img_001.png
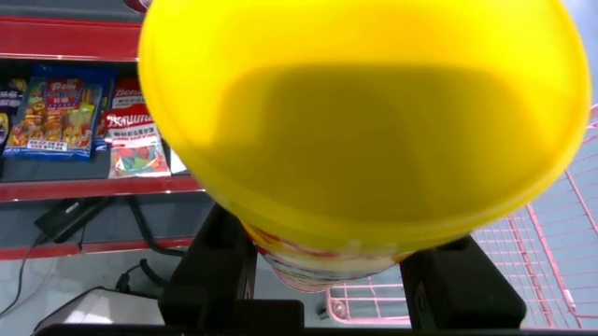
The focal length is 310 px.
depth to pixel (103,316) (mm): 829
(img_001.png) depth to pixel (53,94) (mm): 692
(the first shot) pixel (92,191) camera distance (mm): 686
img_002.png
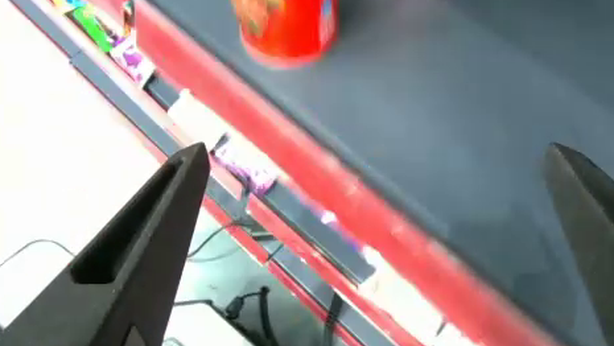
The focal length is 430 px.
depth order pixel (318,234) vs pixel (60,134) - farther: pixel (60,134)
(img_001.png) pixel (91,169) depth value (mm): 670
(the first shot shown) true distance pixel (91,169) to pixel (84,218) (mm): 427
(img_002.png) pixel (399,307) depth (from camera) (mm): 611
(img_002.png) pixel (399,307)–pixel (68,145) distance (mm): 1084
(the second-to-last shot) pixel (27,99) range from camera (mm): 681
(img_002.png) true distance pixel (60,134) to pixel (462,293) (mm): 1347
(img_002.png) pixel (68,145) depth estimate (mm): 1283
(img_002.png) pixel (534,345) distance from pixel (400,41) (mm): 202
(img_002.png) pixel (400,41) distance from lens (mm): 293
